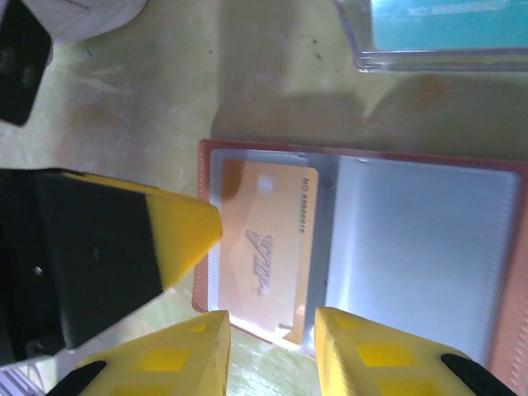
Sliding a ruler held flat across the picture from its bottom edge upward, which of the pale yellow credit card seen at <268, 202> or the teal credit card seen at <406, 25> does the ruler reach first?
the pale yellow credit card
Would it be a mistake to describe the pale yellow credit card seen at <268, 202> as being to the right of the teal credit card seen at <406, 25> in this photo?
yes
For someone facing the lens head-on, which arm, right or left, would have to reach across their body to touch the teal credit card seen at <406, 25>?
right
